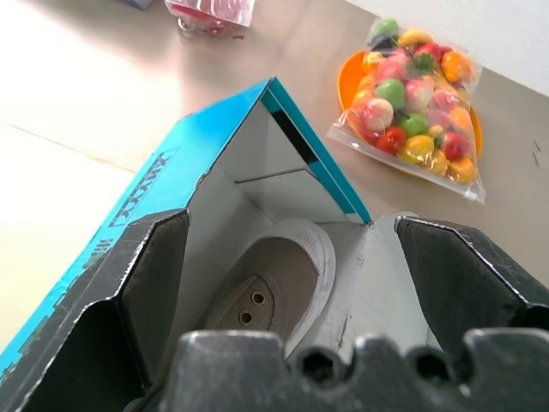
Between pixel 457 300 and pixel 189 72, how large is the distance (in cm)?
35.8

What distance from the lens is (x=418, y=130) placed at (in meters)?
0.361

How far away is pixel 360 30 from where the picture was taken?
0.493 m

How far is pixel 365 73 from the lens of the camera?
1.374 ft

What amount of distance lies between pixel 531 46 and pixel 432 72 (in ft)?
0.663

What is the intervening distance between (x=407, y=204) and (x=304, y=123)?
226mm

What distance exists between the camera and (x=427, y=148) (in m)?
0.352

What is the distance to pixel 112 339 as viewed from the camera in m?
0.060

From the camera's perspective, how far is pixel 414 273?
94 mm

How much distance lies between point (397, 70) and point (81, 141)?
33.8cm

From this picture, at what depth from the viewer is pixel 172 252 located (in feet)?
0.268

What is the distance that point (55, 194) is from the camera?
0.867 feet

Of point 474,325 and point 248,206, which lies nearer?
point 474,325

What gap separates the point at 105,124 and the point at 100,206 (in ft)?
0.278

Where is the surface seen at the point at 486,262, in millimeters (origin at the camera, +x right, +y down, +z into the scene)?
(42, 11, 66)

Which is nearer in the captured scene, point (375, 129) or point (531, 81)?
point (375, 129)

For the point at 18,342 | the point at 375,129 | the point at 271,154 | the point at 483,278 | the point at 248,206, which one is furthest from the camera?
the point at 375,129

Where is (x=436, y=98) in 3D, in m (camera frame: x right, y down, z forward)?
(0.188, -0.123, 0.385)

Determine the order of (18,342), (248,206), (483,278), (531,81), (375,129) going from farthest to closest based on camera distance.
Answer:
(531,81)
(375,129)
(248,206)
(18,342)
(483,278)

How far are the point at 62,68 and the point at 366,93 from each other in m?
0.310

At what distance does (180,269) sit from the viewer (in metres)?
0.089

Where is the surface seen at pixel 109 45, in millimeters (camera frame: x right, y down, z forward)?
(-169, -168, 349)

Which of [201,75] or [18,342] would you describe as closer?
[18,342]
